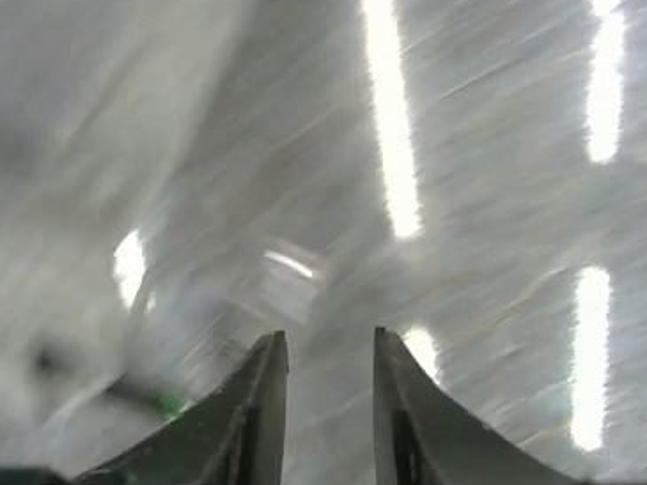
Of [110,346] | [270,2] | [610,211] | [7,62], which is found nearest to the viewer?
[7,62]

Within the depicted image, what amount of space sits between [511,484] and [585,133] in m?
0.211

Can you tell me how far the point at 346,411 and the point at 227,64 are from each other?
151 millimetres

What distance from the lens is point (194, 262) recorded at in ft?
0.762

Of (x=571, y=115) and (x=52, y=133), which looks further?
(x=571, y=115)

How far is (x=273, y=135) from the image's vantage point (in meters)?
0.220

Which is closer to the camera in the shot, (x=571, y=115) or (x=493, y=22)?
(x=493, y=22)

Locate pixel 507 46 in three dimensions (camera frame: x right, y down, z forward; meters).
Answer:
(0.061, -0.065, 0.230)

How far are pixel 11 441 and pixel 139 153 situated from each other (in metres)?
0.119

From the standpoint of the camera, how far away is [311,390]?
27.4 cm

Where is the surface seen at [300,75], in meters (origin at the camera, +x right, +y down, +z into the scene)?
(-0.007, -0.051, 0.214)

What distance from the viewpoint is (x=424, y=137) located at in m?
0.237

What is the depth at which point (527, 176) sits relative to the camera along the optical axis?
0.845 ft

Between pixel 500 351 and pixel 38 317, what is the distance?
0.617ft

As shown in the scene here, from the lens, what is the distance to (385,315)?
268 mm

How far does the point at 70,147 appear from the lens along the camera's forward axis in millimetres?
185

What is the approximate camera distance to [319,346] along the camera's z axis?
0.870ft

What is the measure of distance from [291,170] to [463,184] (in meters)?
0.065

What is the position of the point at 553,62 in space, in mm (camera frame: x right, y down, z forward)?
(79, -62, 239)

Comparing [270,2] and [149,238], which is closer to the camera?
[270,2]

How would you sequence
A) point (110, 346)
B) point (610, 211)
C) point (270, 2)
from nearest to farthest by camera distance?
point (270, 2), point (110, 346), point (610, 211)

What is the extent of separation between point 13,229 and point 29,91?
0.123 ft

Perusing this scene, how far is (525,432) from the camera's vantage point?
1.075 ft
